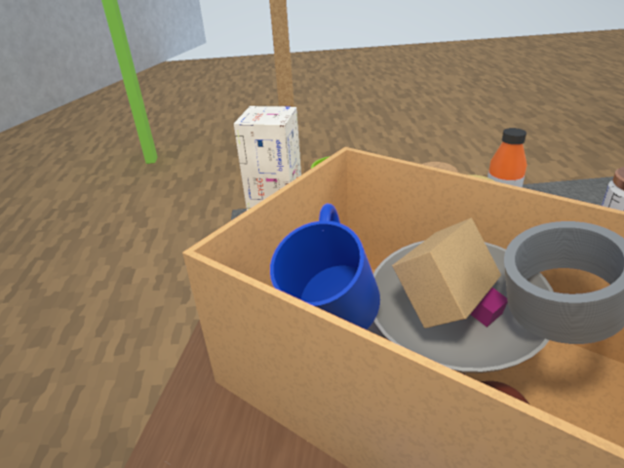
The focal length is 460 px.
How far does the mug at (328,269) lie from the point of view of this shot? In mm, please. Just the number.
440
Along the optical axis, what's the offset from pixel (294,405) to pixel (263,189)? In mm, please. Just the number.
236
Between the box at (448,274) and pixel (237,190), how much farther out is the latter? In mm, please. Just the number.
1816
